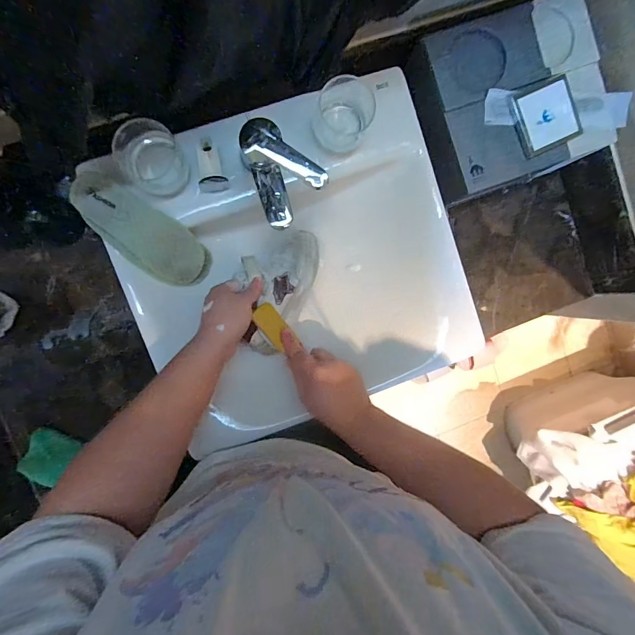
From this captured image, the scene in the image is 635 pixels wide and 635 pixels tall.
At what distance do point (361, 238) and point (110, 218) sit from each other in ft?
1.160

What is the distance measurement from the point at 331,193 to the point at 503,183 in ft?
0.862

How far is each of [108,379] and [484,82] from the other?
29.66 inches

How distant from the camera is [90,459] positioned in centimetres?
33.7

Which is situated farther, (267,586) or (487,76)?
(487,76)

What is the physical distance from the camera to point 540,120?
526mm

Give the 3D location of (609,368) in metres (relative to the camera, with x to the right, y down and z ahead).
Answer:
(1.222, 0.210, 1.515)

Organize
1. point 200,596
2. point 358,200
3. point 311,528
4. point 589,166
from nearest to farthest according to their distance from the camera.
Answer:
point 200,596, point 311,528, point 358,200, point 589,166

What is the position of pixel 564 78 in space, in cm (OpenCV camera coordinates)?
(35.1, -34.1, 51.3)

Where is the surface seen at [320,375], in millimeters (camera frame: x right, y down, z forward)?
(4, 73, 464)

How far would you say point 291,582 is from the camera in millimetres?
219

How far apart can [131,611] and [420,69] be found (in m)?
0.639

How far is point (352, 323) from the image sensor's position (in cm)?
60.7

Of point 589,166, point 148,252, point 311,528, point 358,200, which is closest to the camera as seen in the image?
point 311,528

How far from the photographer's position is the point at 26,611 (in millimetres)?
212

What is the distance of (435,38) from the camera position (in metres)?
0.488

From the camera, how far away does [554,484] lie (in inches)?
39.98

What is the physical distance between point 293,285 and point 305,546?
35.7cm

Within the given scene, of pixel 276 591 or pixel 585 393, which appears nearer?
pixel 276 591

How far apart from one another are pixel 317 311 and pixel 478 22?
472 millimetres

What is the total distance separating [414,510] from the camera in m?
0.286

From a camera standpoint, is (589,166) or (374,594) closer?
(374,594)

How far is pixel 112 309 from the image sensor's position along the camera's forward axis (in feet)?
2.128
